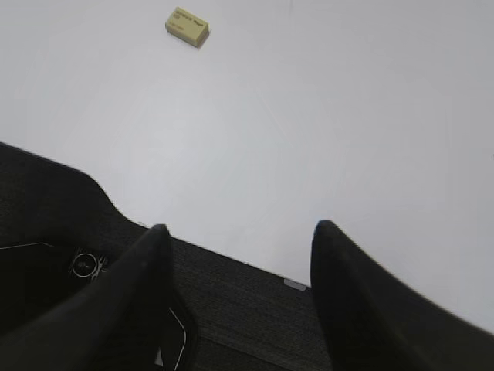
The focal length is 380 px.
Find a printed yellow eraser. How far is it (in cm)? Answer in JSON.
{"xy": [182, 23], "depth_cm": 32.9}
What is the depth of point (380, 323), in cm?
6.9
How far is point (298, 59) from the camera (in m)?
0.340
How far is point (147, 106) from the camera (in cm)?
31.9
